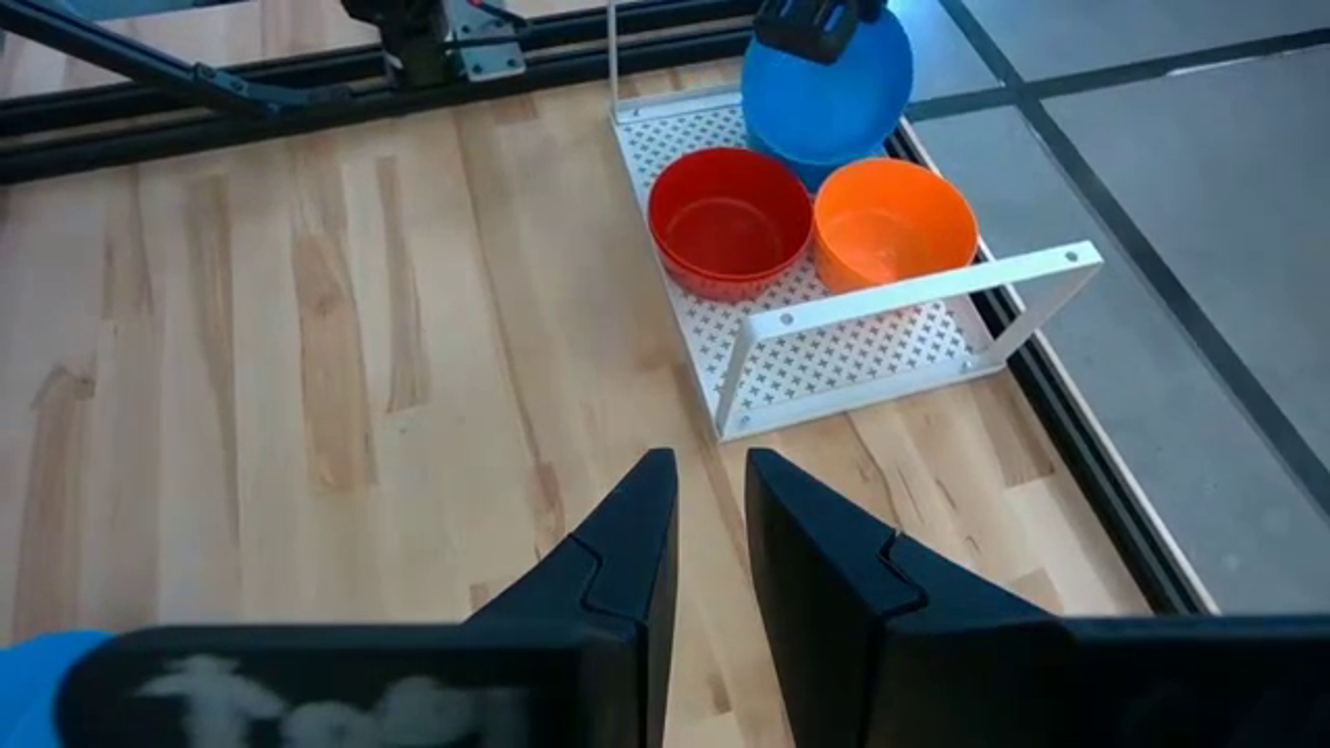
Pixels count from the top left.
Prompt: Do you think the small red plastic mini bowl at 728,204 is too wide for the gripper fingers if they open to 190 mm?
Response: No

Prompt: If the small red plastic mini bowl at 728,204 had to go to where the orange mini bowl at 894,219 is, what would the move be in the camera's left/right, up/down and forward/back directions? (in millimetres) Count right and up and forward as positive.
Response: [131, -12, -3]

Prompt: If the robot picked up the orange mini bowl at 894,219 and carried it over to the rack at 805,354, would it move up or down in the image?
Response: down

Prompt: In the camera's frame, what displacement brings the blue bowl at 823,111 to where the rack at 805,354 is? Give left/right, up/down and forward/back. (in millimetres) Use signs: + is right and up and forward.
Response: [-28, -199, -57]

